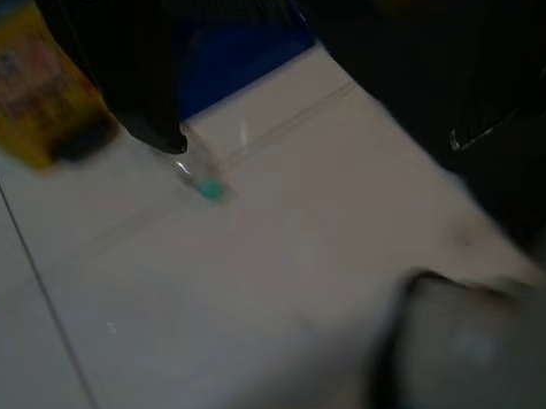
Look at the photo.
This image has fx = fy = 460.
The spot at pixel (282, 48) sits 65.7 centimetres from the camera.
The spot at pixel (195, 263) sits 54.0 centimetres from the camera.
The spot at pixel (178, 276) sits 53.7 centimetres from the camera.
The spot at pixel (174, 182) sits 59.6 centimetres from the camera.
The spot at pixel (60, 143) sits 60.7 centimetres from the camera.
The spot at pixel (294, 276) sits 51.5 centimetres from the camera.
